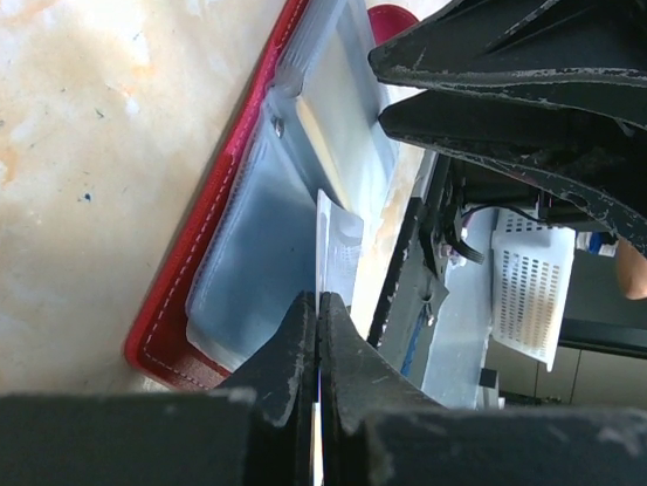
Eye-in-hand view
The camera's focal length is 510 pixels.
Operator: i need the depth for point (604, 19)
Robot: roughly 15.3 cm
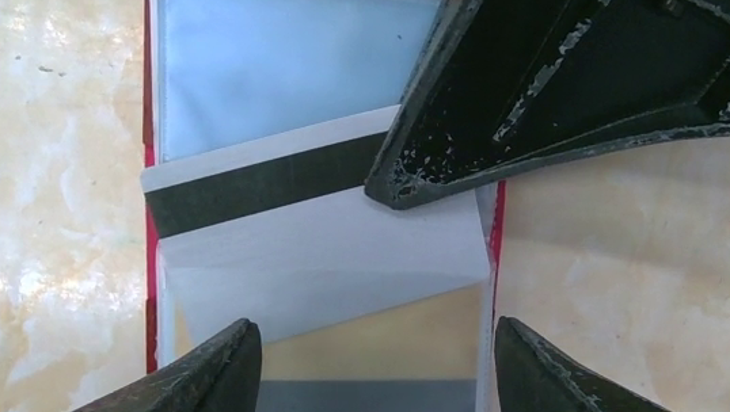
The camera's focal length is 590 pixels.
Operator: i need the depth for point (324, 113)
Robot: roughly 16.4 cm
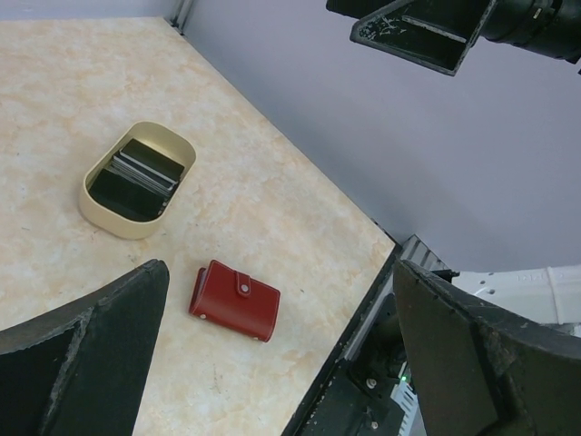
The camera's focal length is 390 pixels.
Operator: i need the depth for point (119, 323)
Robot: roughly 10.3 cm
